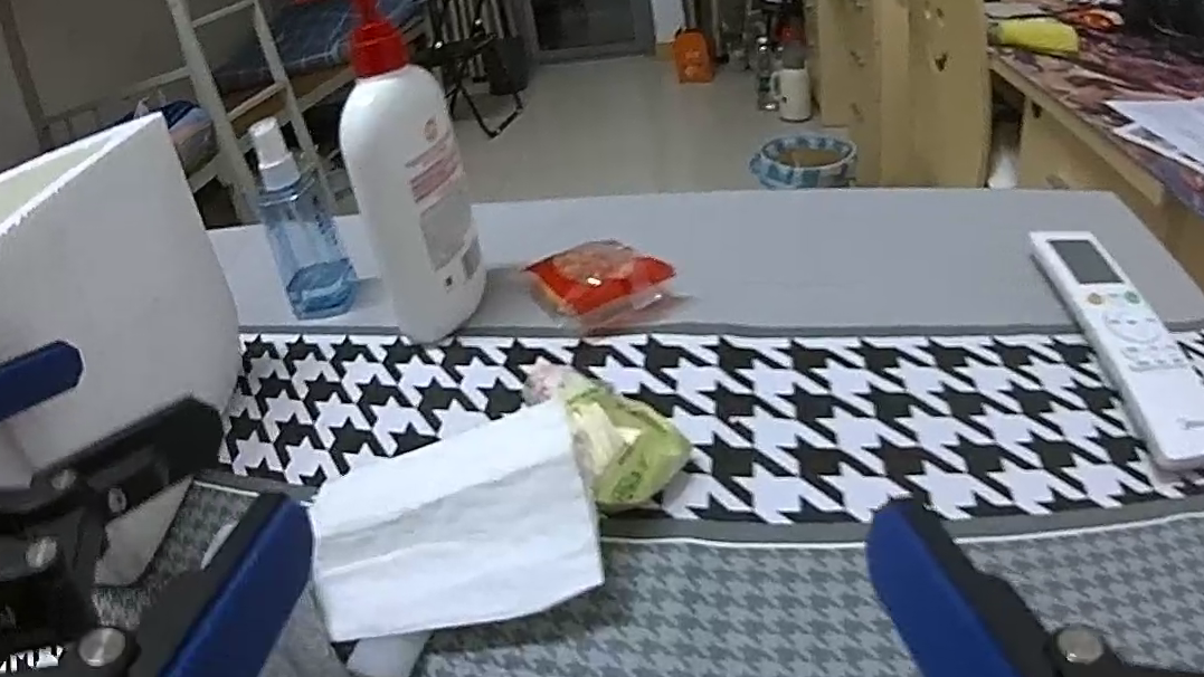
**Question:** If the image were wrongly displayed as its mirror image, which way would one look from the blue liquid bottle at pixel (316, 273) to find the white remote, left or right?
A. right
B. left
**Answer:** B

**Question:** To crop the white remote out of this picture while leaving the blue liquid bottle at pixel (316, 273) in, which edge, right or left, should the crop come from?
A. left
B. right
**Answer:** B

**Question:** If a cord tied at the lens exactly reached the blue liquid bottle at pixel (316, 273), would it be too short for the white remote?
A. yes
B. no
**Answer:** B

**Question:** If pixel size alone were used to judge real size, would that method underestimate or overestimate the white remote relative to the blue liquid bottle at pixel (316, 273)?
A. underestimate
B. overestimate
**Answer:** B

